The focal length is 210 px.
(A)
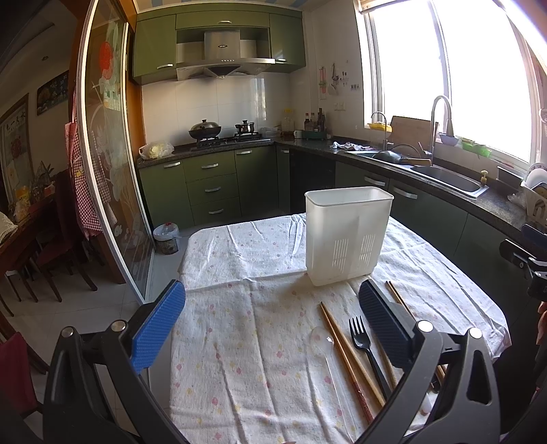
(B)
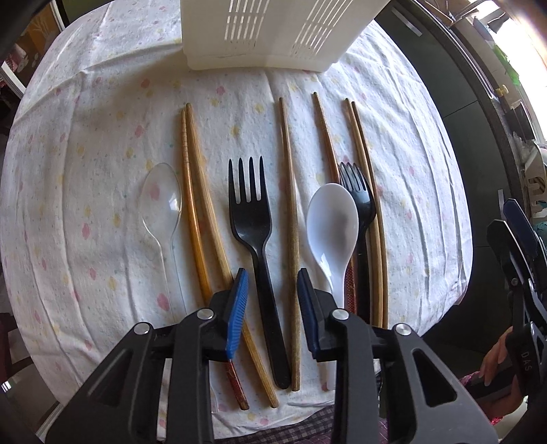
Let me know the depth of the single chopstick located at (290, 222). 0.14 meters
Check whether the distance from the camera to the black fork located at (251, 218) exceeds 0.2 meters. no
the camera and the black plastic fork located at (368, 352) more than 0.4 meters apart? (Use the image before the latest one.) no
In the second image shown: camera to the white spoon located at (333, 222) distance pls 0.13 meters
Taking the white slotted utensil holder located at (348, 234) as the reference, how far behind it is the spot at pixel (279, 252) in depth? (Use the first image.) 0.15 meters
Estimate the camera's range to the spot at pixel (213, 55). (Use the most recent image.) 0.12 meters
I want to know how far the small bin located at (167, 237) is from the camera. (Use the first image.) 1.64 meters
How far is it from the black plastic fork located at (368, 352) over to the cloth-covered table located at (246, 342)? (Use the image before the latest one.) 0.17 meters
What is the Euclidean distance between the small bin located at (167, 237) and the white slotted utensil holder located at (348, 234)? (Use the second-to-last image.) 1.67 meters
